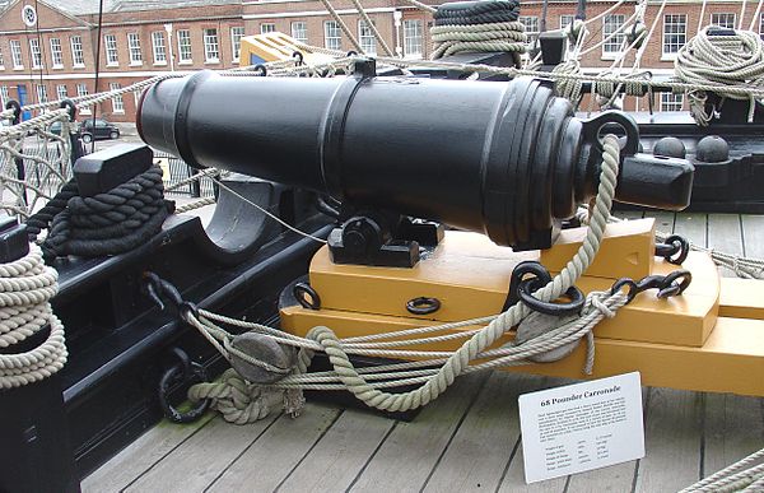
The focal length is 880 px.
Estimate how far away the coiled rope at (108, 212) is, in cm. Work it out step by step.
Edge pixels: (26, 230), (173, 205)
Physical size ≈ 28.4 cm
Size in the image = √((173 - 26)² + (230 - 205)²) = 149 px
Depth = focal length · physical size / size in the image = 880 · 28.4 / 149 = 167.7 cm
